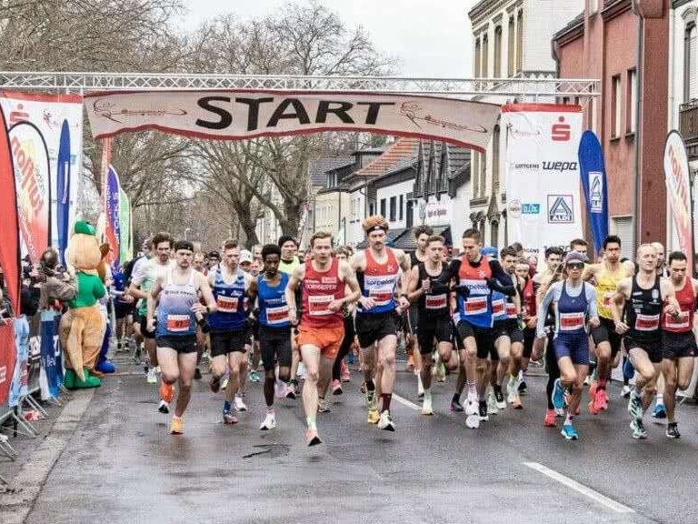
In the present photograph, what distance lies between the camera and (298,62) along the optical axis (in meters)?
77.7

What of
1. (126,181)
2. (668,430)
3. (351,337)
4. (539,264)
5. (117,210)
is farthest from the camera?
(126,181)

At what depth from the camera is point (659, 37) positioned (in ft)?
123

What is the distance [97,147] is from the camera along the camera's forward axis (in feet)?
174

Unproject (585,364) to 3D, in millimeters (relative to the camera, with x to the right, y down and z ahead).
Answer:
(2302, 994, 15090)

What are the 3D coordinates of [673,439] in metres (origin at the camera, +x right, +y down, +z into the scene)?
(2.98, 1.63, 14.25)

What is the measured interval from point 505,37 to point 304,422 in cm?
4135

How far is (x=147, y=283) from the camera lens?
20691 mm

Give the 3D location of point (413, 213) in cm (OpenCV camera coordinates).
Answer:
(309, -234, 7484)

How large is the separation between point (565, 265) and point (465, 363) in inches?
61.0

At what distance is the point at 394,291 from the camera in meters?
15.4

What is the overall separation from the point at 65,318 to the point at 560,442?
809cm

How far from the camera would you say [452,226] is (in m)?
62.5

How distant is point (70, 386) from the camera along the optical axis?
789 inches

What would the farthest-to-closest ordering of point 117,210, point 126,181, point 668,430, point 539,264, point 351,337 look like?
point 126,181 > point 117,210 > point 539,264 > point 351,337 > point 668,430

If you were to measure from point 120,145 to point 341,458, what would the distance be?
49579 millimetres

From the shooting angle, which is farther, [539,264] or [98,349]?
[539,264]

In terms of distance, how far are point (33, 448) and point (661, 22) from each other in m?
27.0

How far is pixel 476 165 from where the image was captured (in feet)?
191

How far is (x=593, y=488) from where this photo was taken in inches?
426

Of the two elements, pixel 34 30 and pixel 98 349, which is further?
pixel 34 30

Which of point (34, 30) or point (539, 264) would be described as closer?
point (539, 264)

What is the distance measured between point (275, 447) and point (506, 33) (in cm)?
4339
